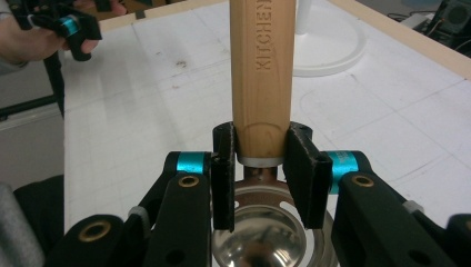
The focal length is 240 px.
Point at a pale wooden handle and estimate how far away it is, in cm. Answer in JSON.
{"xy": [261, 71], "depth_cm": 9.3}
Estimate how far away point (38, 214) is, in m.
0.30
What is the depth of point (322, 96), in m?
0.31
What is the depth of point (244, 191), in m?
0.09
